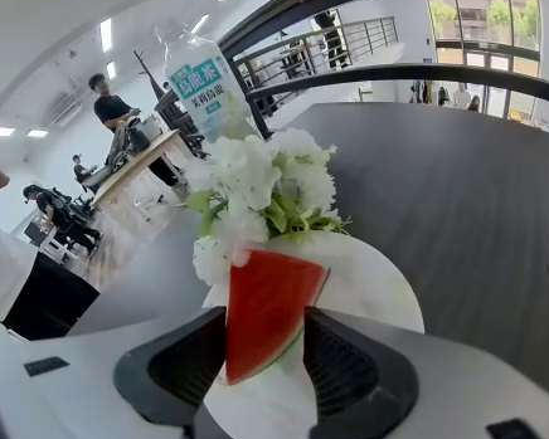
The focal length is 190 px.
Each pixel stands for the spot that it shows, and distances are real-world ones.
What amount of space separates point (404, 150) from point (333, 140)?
0.100 m

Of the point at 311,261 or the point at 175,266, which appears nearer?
the point at 311,261

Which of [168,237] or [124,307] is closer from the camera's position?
[124,307]

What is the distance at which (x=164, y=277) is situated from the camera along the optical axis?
0.675 feet

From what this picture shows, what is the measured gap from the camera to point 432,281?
10.3 cm

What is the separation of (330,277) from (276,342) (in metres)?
0.054

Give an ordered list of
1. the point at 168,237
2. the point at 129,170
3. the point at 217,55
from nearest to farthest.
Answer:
1. the point at 217,55
2. the point at 168,237
3. the point at 129,170

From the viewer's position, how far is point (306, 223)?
14.9 cm

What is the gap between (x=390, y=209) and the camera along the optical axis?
5.95 inches

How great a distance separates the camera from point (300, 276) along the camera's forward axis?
0.105m

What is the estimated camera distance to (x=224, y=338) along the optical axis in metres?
0.092

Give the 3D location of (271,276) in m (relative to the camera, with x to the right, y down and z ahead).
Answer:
(-0.002, 0.031, 0.102)

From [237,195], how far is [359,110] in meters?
0.290

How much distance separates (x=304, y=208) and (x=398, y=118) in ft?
0.720

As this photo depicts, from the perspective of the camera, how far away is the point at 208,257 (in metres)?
0.140

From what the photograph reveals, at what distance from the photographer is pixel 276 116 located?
2698 millimetres

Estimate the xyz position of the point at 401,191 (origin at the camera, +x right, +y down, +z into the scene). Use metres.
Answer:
(0.116, -0.025, 0.158)

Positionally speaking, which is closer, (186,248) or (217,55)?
(217,55)

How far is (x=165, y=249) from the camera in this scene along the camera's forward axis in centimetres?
24.3

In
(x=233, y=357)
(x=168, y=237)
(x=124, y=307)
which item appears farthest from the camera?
(x=168, y=237)

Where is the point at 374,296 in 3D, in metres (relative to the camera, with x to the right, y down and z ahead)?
(0.061, 0.046, 0.106)

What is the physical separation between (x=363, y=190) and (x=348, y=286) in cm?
10.1

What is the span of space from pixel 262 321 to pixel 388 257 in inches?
3.82
